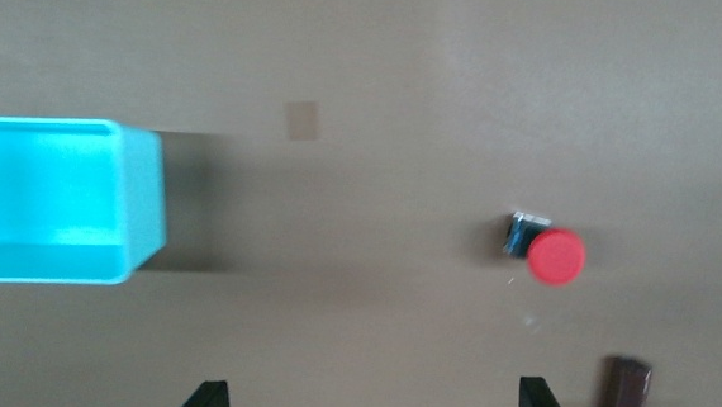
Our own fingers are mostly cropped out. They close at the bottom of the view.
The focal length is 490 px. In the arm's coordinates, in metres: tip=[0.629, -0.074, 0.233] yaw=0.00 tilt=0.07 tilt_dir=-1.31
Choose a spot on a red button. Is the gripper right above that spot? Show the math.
Red button: at (557, 252)
Spot straight below the gripper: (390, 234)
Error right in the image ≈ 0.118 m
Error up in the image ≈ -0.002 m
Image right, in the arm's axes = (cos(yaw), sin(yaw)) = (cos(0.00), sin(0.00)) = (1.000, 0.000)
Image up, in the arm's axes = (-sin(yaw), cos(yaw)) = (0.000, 1.000)
Move = error right × image right + error up × image up = 0.118 × (1.000, 0.000) + (-0.002) × (0.000, 1.000) = (0.118, -0.002) m
New position = tip + move = (0.629, -0.074) + (0.118, -0.002) = (0.747, -0.076) m
Distance to move = √(0.118² + (-0.002)²) = 0.118 m
Lined up (within 0.02 m)? 0.118 ≥ 0.02, so no
